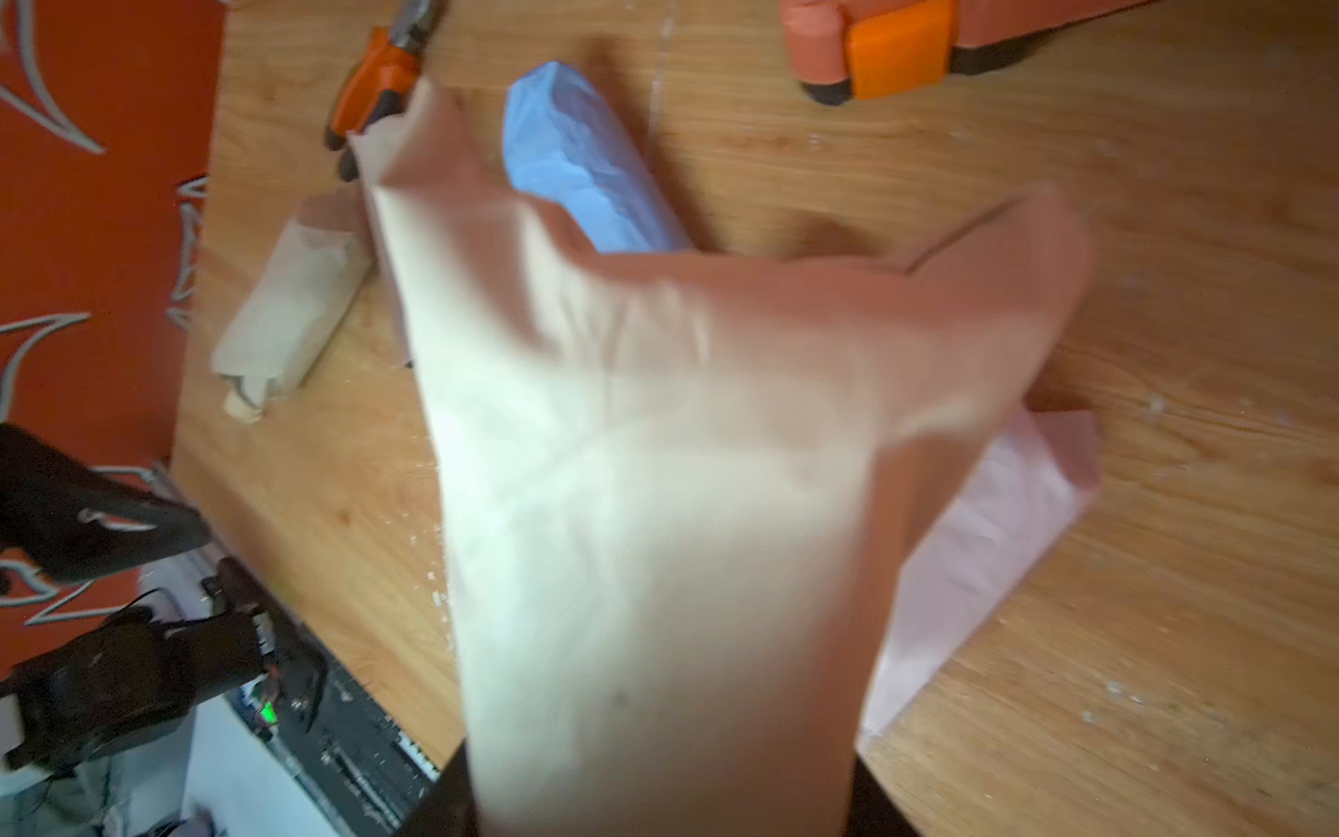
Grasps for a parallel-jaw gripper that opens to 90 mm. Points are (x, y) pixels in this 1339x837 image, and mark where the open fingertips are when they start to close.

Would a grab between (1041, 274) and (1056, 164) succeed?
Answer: No

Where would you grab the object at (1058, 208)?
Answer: [[959, 195], [1121, 249]]

